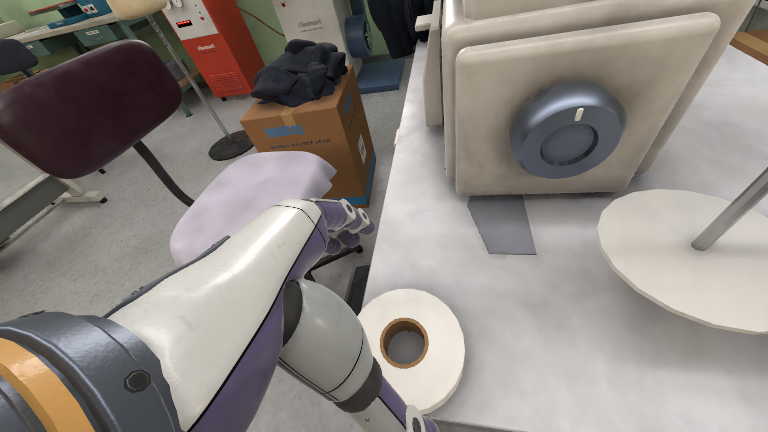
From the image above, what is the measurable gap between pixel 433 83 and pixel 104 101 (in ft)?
2.571

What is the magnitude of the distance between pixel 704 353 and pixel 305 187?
31.44 inches

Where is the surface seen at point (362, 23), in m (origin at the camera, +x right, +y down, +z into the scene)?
(-0.169, -1.513, 2.227)

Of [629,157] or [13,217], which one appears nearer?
[629,157]

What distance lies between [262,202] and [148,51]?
504 millimetres

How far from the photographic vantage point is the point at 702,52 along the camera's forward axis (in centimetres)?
20.6

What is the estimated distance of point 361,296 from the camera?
104.8cm

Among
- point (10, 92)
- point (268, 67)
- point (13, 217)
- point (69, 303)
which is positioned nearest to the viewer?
point (10, 92)

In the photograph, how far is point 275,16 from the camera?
8.887 feet

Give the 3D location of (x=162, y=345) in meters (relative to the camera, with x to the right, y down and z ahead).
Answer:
(-0.047, 0.028, 0.061)

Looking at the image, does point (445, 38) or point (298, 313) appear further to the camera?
point (445, 38)

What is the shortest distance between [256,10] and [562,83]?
3.369m

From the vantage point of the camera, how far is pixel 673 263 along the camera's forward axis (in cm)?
19.1

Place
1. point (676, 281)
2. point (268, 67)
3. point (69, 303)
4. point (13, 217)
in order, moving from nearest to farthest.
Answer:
point (676, 281) < point (268, 67) < point (69, 303) < point (13, 217)

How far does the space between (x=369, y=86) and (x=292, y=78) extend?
135.4 cm

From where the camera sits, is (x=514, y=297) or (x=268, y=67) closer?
(x=514, y=297)

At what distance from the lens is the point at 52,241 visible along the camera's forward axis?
181.6cm

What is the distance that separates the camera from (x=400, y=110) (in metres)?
2.122

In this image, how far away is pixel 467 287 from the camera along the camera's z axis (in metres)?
0.275

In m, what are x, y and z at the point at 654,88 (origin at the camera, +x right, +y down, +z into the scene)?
(0.217, -0.102, 0.227)

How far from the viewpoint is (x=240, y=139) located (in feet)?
7.213

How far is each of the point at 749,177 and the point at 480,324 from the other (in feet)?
1.094

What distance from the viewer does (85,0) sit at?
2.384 metres
